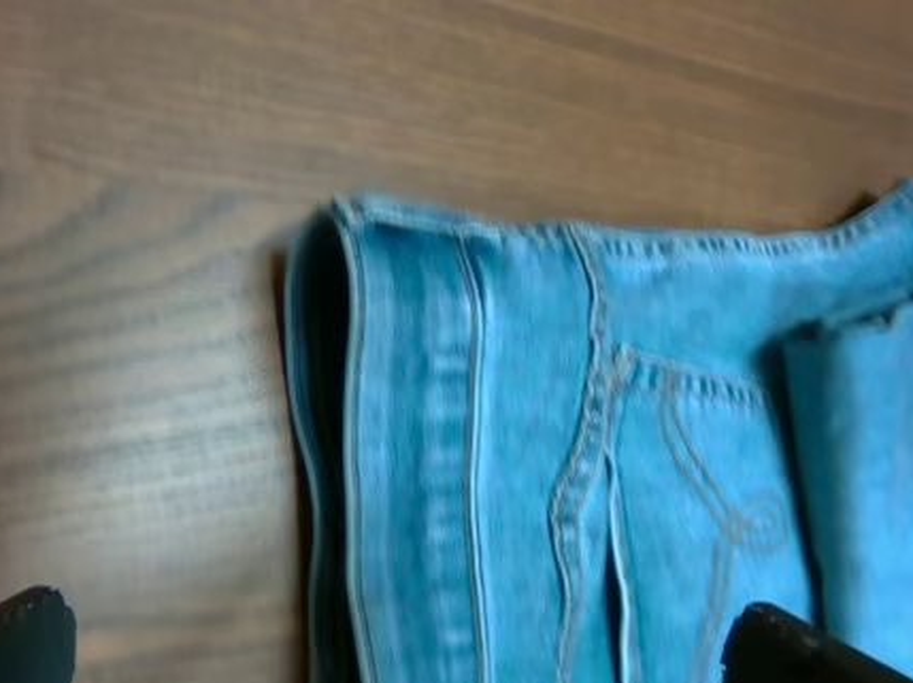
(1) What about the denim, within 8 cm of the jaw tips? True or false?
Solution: False.
